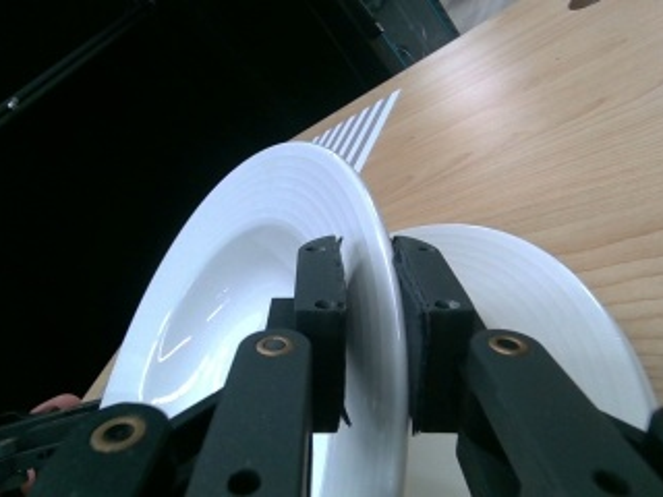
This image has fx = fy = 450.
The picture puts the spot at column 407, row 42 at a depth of 1.71 m.
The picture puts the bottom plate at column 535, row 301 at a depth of 0.14 m.
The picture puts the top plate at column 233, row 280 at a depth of 0.22 m.
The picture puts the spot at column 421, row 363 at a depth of 0.08 m.
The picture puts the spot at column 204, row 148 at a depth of 1.37 m.
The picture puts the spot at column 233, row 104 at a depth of 1.43 m.
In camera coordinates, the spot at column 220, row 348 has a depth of 0.22 m.
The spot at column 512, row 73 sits 0.35 m from the camera.
